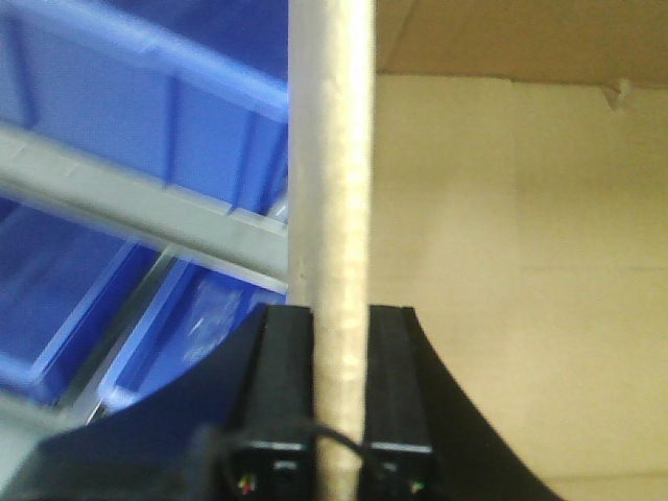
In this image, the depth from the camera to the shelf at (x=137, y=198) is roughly 52.6 cm.
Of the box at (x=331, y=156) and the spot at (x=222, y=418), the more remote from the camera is the box at (x=331, y=156).
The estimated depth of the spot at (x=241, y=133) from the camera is 42.1 cm.
